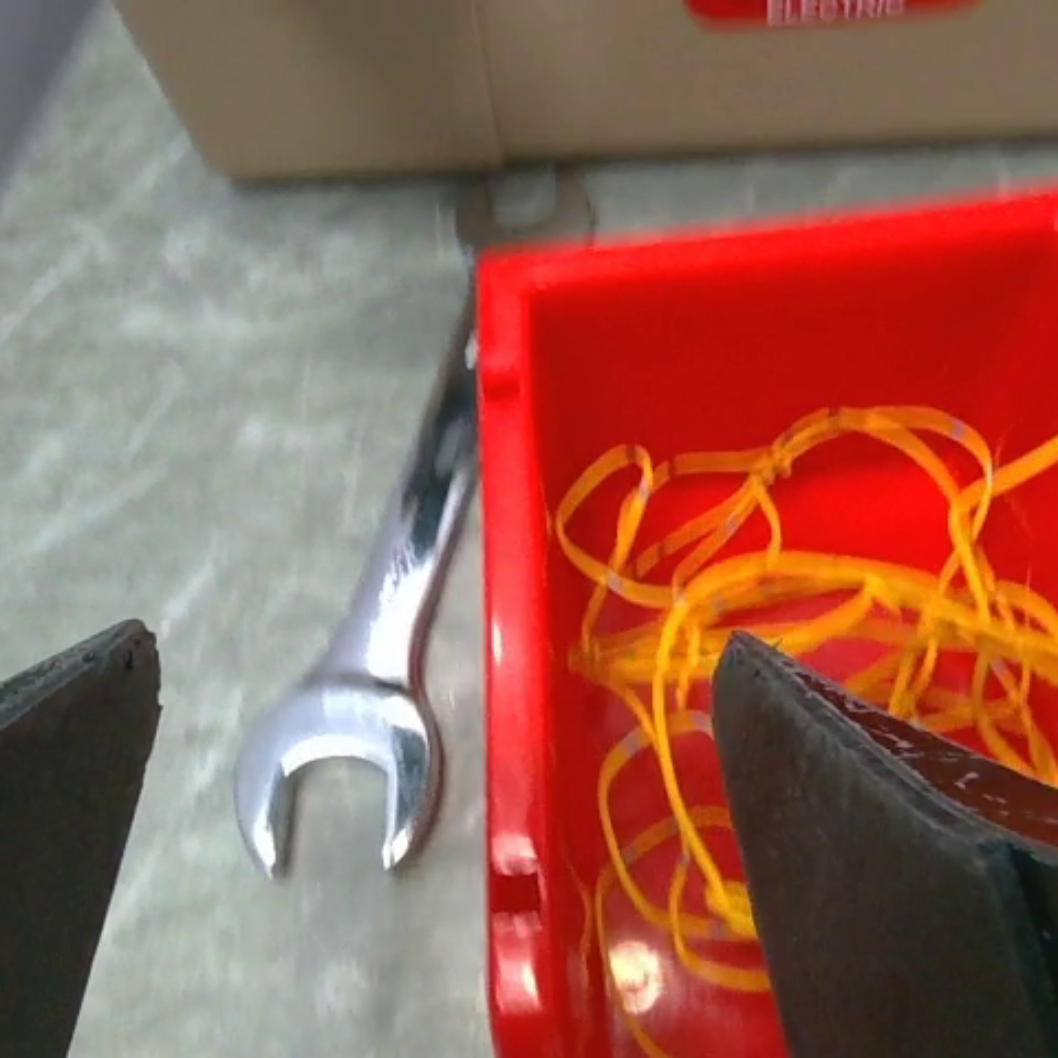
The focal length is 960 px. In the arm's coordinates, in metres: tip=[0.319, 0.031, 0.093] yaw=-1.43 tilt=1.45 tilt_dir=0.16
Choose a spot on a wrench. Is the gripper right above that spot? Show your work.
Wrench: at (349, 715)
Going straight down, the gripper lands at: (502, 799)
Error right in the image: about -0.036 m
Error up in the image: about 0.020 m
Image right, in the arm's axes = (cos(yaw), sin(yaw)) = (cos(-1.43), sin(-1.43)) = (0.140, -0.990)
Image up, in the arm's axes = (-sin(yaw), cos(yaw)) = (0.990, 0.140)
Move = error right * image right + error up * image up = -0.036 * (0.140, -0.990) + 0.020 * (0.990, 0.140) = (0.015, 0.038) m
Goal = tip + move = (0.319, 0.031) + (0.015, 0.038) = (0.334, 0.069) m
Distance to move = sqrt(0.015^2 + 0.038^2) = 0.041 m
Lined up (within 0.02 m)? 0.041 >= 0.02, so no
